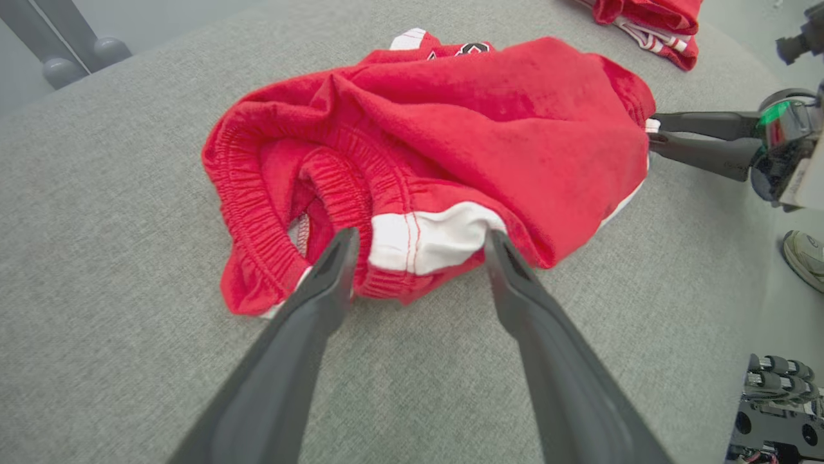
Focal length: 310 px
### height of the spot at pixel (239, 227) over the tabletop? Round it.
3 centimetres

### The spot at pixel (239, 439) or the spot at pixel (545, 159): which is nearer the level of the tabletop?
the spot at pixel (545, 159)

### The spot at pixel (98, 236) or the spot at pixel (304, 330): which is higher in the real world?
the spot at pixel (304, 330)

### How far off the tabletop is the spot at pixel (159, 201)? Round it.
0 centimetres

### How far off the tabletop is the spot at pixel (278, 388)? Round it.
9 centimetres

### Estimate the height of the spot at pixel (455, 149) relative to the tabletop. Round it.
6 centimetres

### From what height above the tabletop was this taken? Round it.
16 centimetres

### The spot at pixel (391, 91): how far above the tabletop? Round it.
6 centimetres

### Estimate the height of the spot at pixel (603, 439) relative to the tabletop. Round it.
10 centimetres

